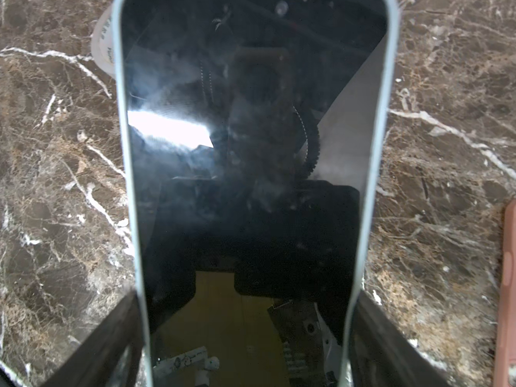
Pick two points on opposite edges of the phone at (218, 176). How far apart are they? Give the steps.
Real span ≈ 7.5 cm
Edge pixels: (127, 176), (376, 176)
Apparent span = 376 - 127 = 249 px
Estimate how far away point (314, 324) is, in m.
0.087
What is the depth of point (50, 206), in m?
0.302
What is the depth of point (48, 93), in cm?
34.6
